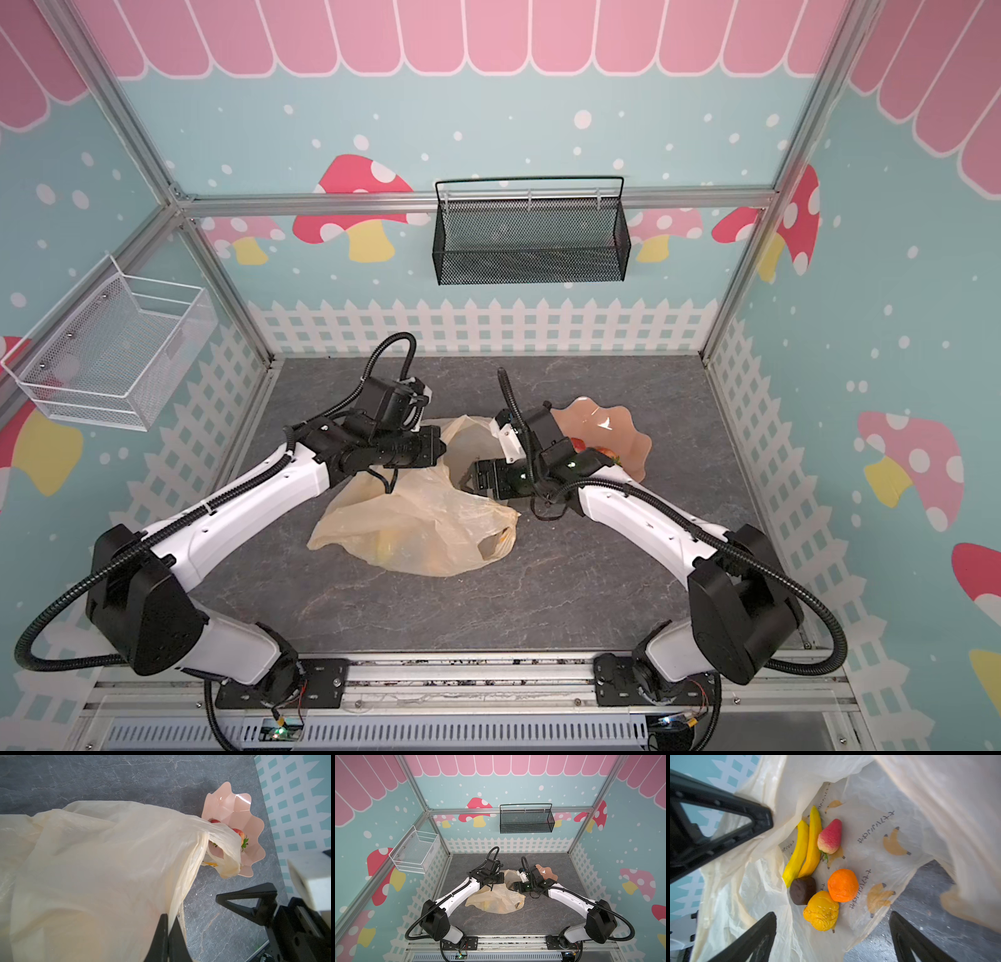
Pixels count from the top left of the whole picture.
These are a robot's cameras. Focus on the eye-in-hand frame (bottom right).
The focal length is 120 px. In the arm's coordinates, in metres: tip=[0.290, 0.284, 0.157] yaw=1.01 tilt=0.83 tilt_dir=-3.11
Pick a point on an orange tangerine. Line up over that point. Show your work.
Orange tangerine: pixel (842, 885)
Going straight down, the gripper lands at: (873, 898)
Error right in the picture ≈ -0.044 m
Error up in the picture ≈ 0.022 m
Picture right, in the arm's axes = (cos(yaw), sin(yaw)) = (cos(1.01), sin(1.01)) = (0.532, 0.847)
Picture up, in the arm's axes = (-sin(yaw), cos(yaw)) = (-0.847, 0.532)
Move = error right * picture right + error up * picture up = -0.044 * (0.532, 0.847) + 0.022 * (-0.847, 0.532) = (-0.042, -0.026) m
New position = tip + move = (0.290, 0.284) + (-0.042, -0.026) = (0.248, 0.258) m
Length of the move = sqrt((-0.042)^2 + (-0.026)^2) = 0.049 m
Lined up already (within 0.02 m)? 0.049 >= 0.02, so no
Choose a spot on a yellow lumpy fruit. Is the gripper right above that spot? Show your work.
Yellow lumpy fruit: pixel (821, 911)
Going straight down, the gripper lands at: (873, 898)
Error right in the picture ≈ -0.079 m
Error up in the picture ≈ -0.021 m
Picture right, in the arm's axes = (cos(yaw), sin(yaw)) = (cos(1.01), sin(1.01)) = (0.532, 0.847)
Picture up, in the arm's axes = (-sin(yaw), cos(yaw)) = (-0.847, 0.532)
Move = error right * picture right + error up * picture up = -0.079 * (0.532, 0.847) + (-0.021) * (-0.847, 0.532) = (-0.024, -0.078) m
New position = tip + move = (0.290, 0.284) + (-0.024, -0.078) = (0.266, 0.206) m
Length of the move = sqrt((-0.024)^2 + (-0.078)^2) = 0.082 m
Lined up (within 0.02 m)? 0.082 >= 0.02, so no
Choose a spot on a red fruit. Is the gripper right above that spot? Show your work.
Red fruit: pixel (830, 837)
Going straight down, the gripper lands at: (873, 898)
Error right in the picture ≈ -0.065 m
Error up in the picture ≈ 0.107 m
Picture right, in the arm's axes = (cos(yaw), sin(yaw)) = (cos(1.01), sin(1.01)) = (0.532, 0.847)
Picture up, in the arm's axes = (-sin(yaw), cos(yaw)) = (-0.847, 0.532)
Move = error right * picture right + error up * picture up = -0.065 * (0.532, 0.847) + 0.107 * (-0.847, 0.532) = (-0.125, 0.002) m
New position = tip + move = (0.290, 0.284) + (-0.125, 0.002) = (0.165, 0.286) m
Length of the move = sqrt((-0.125)^2 + 0.002^2) = 0.125 m
Lined up (within 0.02 m)? 0.125 >= 0.02, so no
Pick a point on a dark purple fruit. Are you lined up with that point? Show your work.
Dark purple fruit: pixel (802, 890)
Going straight down, the gripper lands at: (873, 898)
Error right in the picture ≈ -0.136 m
Error up in the picture ≈ 0.009 m
Picture right, in the arm's axes = (cos(yaw), sin(yaw)) = (cos(1.01), sin(1.01)) = (0.532, 0.847)
Picture up, in the arm's axes = (-sin(yaw), cos(yaw)) = (-0.847, 0.532)
Move = error right * picture right + error up * picture up = -0.136 * (0.532, 0.847) + 0.009 * (-0.847, 0.532) = (-0.080, -0.110) m
New position = tip + move = (0.290, 0.284) + (-0.080, -0.110) = (0.210, 0.174) m
Length of the move = sqrt((-0.080)^2 + (-0.110)^2) = 0.136 m
Lined up (within 0.02 m)? 0.136 >= 0.02, so no
